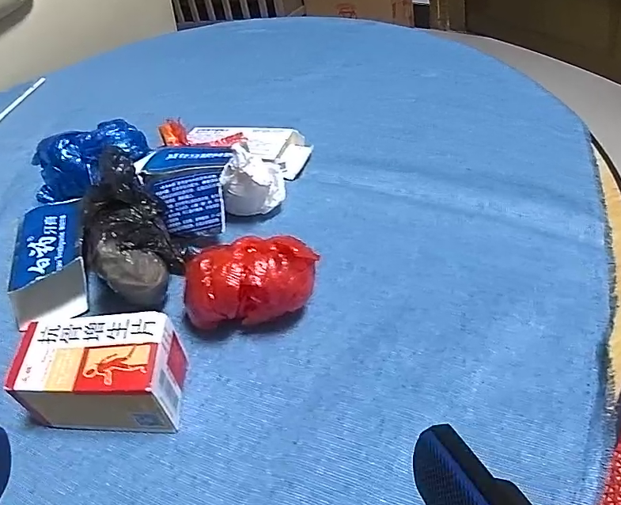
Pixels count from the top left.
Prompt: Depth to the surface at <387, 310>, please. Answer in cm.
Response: 27.9 cm.

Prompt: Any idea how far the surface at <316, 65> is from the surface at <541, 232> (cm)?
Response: 35.4 cm.

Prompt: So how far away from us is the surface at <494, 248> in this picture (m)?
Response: 0.309 m.

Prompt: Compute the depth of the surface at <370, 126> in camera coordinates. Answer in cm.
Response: 43.5 cm.

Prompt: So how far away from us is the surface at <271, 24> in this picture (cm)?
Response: 71.1 cm.

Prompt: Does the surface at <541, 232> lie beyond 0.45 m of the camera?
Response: No.

